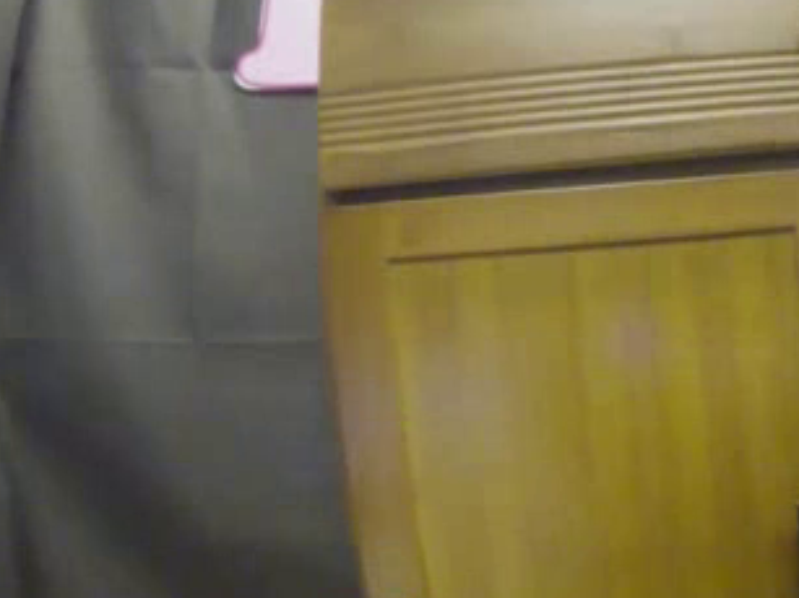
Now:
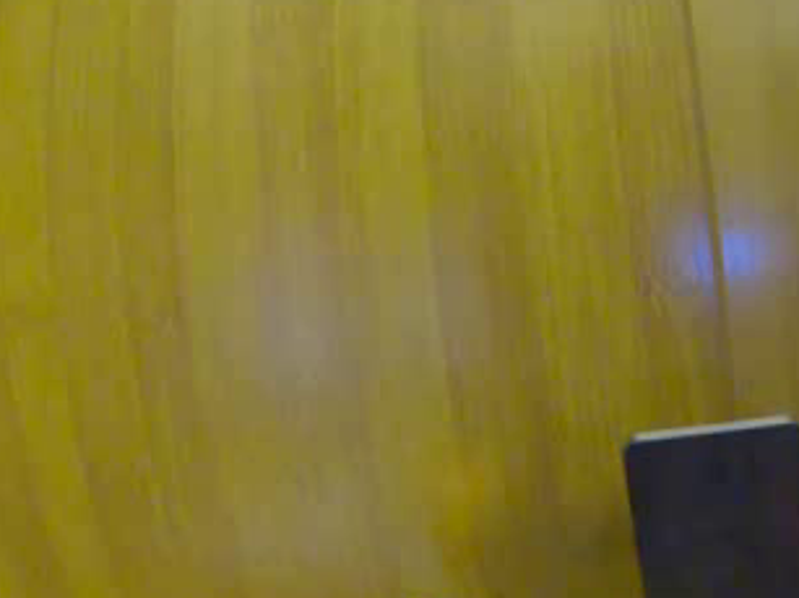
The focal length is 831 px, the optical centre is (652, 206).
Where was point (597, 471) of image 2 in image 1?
[766, 525]
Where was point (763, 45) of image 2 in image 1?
out of view
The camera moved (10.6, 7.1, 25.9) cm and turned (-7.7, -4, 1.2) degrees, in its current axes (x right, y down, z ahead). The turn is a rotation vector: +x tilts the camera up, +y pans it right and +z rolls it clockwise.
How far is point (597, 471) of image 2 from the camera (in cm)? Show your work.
Same point in image 1: (766, 525)
Lens distortion: too large to triangulate
Estimated depth ≈ 17.3 cm
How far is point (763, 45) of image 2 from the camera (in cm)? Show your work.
Same point in image 1: out of view, so can't triangulate
Estimated depth ≈ 18.0 cm
